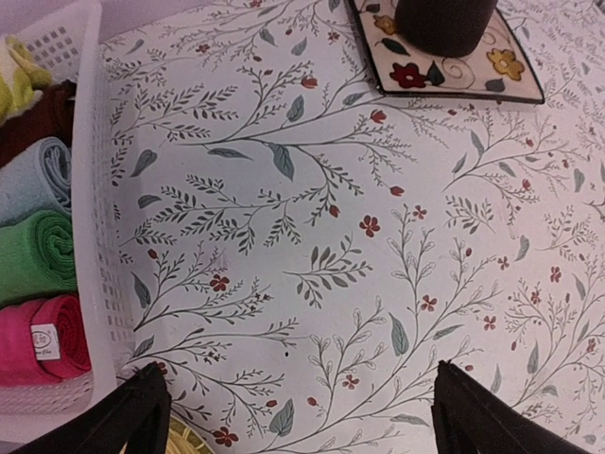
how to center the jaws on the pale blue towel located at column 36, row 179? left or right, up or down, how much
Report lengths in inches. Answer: Shift 8.4 in left and 1.3 in up.
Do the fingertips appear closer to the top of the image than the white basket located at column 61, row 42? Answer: No.
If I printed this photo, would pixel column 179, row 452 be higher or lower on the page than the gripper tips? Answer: In the photo, pixel column 179, row 452 appears lower than the gripper tips.
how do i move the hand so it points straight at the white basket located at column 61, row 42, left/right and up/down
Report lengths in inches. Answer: Needs 9.3 in left and 6.0 in up to point at the white basket.
